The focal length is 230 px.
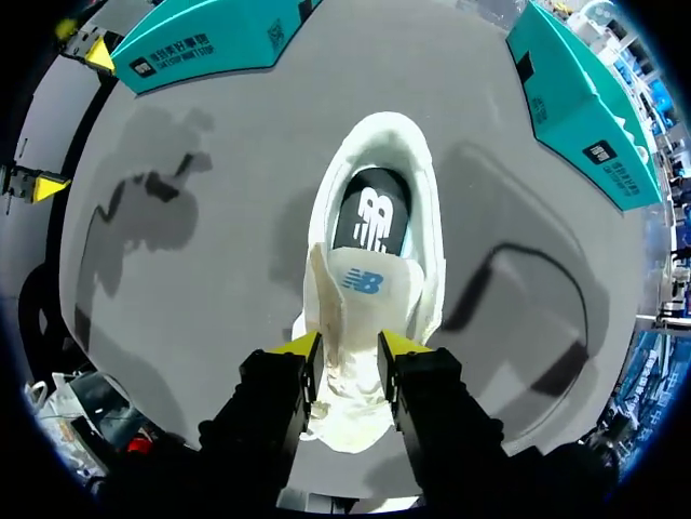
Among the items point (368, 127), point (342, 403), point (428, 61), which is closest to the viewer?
point (368, 127)

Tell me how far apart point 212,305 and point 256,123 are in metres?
0.219

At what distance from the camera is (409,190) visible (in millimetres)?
174

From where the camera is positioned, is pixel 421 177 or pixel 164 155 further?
pixel 164 155

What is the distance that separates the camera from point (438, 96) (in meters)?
0.231

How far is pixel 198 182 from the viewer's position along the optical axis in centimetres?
22.9

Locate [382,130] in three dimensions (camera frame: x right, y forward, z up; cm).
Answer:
(1.9, 11.4, 6.6)

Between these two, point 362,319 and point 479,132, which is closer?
point 362,319

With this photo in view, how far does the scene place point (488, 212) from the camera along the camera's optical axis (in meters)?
0.223

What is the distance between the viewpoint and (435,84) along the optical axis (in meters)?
0.232

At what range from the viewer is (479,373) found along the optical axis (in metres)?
0.214

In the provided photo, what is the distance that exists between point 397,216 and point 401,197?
17 millimetres

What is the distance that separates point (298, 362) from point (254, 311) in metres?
0.163

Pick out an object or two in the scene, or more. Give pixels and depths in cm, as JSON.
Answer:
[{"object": "white logo", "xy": [369, 211], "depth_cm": 18.4}]

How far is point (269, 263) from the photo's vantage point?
0.223m

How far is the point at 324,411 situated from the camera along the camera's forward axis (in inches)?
5.48

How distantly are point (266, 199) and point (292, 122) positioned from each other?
0.096m

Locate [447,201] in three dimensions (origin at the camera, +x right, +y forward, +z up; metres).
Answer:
(0.106, 0.224, 0.051)
